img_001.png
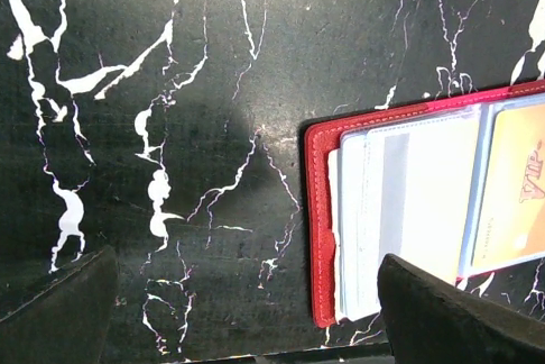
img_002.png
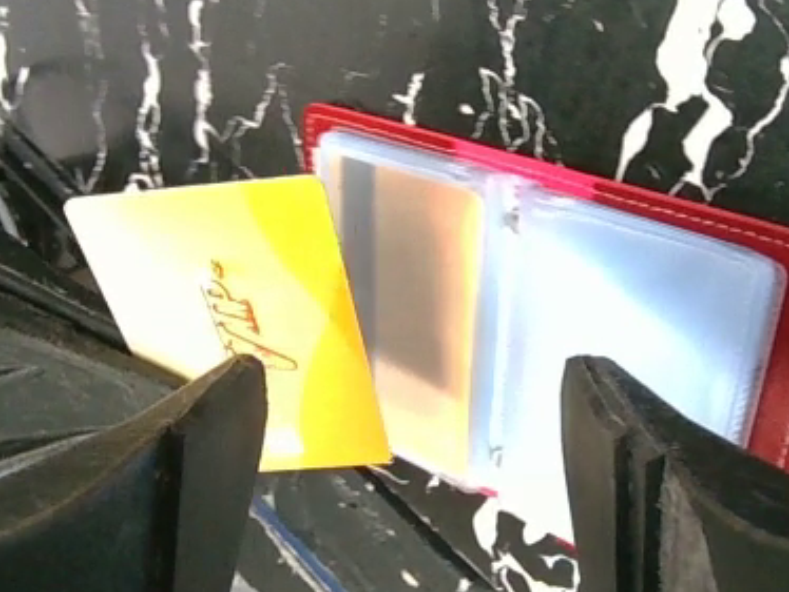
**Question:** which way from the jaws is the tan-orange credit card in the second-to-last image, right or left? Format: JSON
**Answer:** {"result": "right"}

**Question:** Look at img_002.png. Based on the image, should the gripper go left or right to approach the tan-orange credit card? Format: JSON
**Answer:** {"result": "left"}

